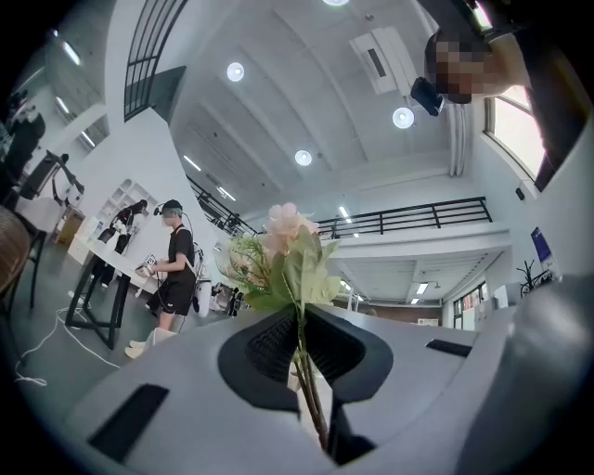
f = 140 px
> Quick one: pixel (377, 155) or pixel (214, 149), which is farther out from the camera?
Pixel (214, 149).
> Quick one: pixel (263, 152) or pixel (417, 240), which is farther out from the camera?
Pixel (263, 152).
> Quick one: pixel (393, 155) or pixel (407, 242), which is farther out from the camera?
Pixel (393, 155).
> What is the depth value of pixel (395, 241)?
2.33 metres.
